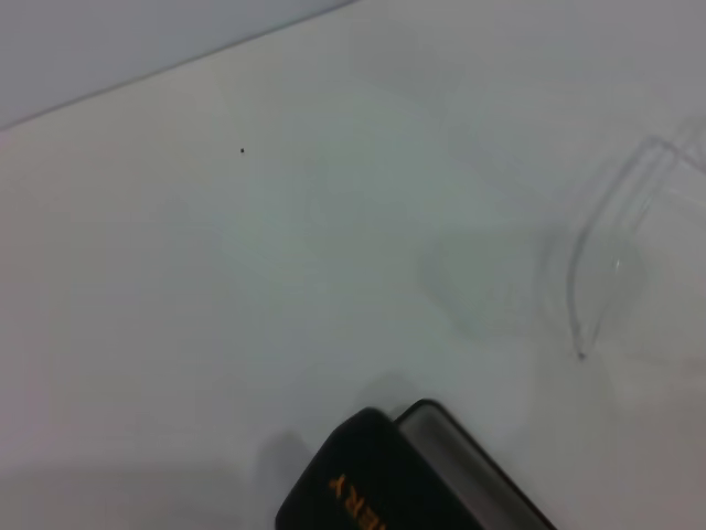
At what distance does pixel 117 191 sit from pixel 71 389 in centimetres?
11.0

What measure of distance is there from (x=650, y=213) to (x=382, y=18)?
0.192 metres

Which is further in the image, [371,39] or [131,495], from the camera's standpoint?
[371,39]

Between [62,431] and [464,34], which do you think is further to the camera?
[464,34]

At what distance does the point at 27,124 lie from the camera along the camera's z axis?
396 mm

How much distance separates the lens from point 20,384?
352mm

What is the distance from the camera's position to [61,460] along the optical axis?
0.340 meters

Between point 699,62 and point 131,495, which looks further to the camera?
point 699,62

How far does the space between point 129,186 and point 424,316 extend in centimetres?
17.9

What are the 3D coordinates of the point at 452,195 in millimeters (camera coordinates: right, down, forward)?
(58, -39, 365)

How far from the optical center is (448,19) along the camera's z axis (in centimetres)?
41.4

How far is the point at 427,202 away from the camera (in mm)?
362

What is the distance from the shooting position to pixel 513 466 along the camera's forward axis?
12.72 inches

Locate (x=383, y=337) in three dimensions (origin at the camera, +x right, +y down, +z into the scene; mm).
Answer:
(19, 35, 337)

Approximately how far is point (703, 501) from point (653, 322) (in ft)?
0.283

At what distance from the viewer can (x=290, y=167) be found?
1.208ft

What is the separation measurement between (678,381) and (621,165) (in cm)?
12.4

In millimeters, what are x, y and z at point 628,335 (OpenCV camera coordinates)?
(142, 34, 340)

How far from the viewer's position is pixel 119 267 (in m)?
0.365

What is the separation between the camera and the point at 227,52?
39.1 centimetres

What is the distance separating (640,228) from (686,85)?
4.26 inches
